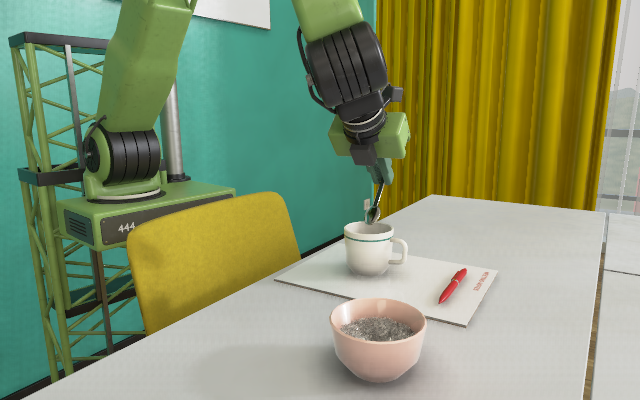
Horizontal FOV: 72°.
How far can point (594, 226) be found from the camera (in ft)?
3.200

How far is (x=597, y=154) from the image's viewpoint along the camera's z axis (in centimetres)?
274.4

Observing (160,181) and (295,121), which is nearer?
(160,181)

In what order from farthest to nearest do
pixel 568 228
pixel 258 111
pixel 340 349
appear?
pixel 258 111 → pixel 568 228 → pixel 340 349

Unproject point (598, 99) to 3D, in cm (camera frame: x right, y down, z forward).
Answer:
(171.2, -61.8, 270.7)

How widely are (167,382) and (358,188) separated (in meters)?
3.016

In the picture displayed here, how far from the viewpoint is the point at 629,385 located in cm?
43.0

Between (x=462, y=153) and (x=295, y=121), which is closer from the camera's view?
(x=295, y=121)

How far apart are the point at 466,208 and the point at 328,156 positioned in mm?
1904

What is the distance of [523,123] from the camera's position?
2950mm

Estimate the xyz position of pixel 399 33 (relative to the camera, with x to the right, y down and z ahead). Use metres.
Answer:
(0.586, -1.228, 3.247)

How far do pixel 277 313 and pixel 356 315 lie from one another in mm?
135

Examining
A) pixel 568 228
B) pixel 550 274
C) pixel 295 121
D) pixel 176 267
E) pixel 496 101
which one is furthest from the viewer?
pixel 496 101

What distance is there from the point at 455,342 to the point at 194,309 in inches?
20.03

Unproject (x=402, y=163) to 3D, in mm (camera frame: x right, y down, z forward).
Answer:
(653, -289, 3486)

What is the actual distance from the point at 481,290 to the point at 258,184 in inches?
74.65

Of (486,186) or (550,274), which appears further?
(486,186)

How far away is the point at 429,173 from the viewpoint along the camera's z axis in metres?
3.226

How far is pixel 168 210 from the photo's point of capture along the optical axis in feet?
3.247

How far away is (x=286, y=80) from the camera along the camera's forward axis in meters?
2.540

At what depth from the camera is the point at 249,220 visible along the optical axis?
3.218ft

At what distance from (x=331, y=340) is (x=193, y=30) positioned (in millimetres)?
1805

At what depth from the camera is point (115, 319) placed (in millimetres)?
1793
